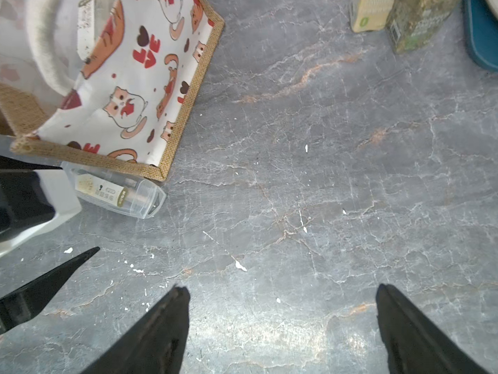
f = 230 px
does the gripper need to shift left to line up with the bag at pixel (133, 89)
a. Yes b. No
a

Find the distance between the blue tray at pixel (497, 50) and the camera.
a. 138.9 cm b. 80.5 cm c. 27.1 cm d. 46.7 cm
c

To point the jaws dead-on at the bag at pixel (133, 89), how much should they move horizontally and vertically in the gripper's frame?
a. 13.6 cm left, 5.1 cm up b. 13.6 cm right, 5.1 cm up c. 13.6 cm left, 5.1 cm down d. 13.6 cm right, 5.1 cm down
a

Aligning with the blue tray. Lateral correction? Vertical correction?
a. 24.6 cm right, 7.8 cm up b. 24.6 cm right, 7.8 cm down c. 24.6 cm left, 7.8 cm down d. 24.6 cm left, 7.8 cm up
a

